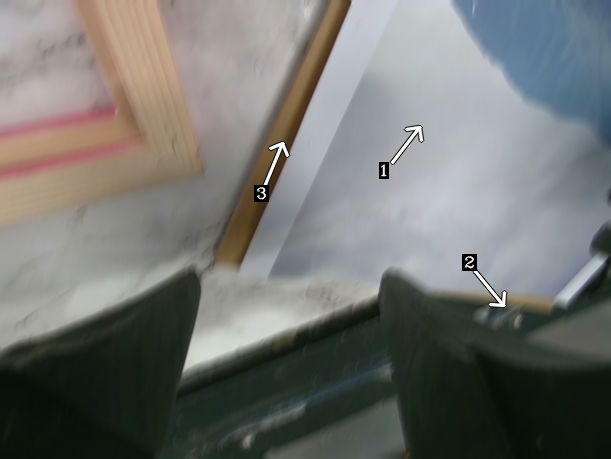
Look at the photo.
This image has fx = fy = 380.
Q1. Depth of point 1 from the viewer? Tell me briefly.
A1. Close to 15.6 cm.

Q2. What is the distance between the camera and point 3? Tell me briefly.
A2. I'd say 14.1 cm.

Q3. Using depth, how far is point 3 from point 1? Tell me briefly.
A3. It's about 5.9 cm.

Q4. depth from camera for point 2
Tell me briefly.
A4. Depth: 29.8 cm.

